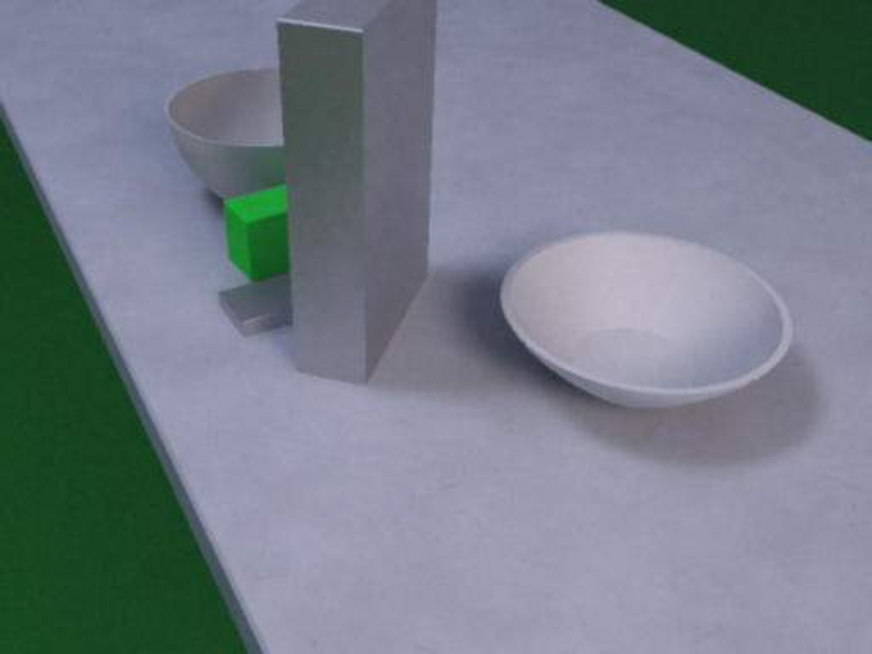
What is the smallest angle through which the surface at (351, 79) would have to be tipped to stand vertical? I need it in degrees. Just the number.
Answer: 0
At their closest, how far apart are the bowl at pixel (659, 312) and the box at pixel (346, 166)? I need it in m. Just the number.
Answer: 0.058
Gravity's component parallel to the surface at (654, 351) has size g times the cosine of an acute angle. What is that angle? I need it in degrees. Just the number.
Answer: 90
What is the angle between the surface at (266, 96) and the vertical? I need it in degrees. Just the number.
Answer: 15
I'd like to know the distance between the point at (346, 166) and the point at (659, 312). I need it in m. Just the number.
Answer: 0.217
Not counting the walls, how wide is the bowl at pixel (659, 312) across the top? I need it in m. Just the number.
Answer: 0.142
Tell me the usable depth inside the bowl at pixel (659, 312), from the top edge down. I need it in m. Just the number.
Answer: 0.039
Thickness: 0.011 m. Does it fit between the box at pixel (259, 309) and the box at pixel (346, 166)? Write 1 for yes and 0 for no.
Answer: 0
